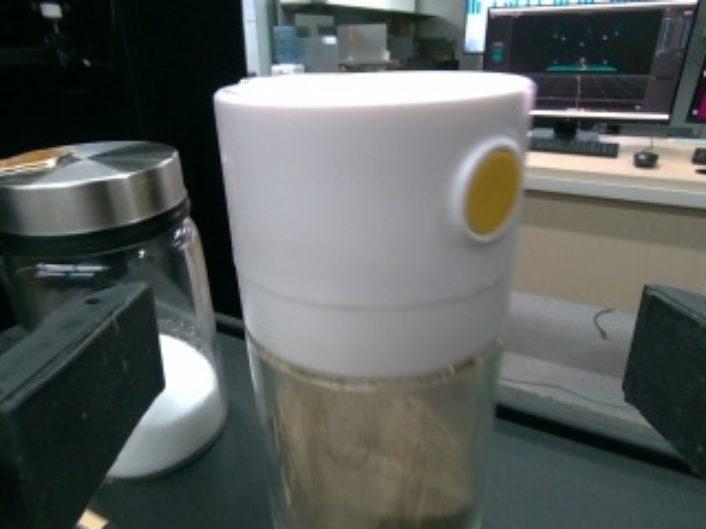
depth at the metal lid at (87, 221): 14 cm
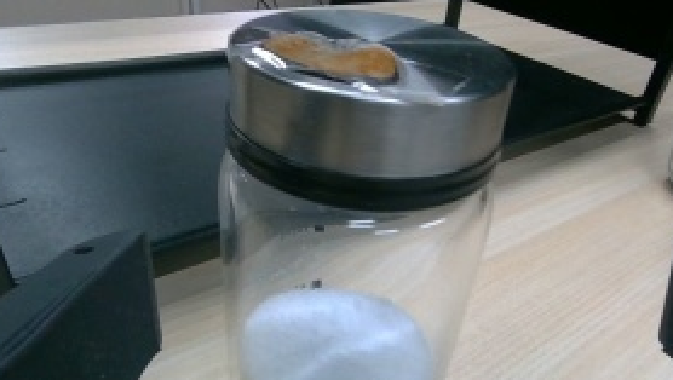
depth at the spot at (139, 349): 8 cm
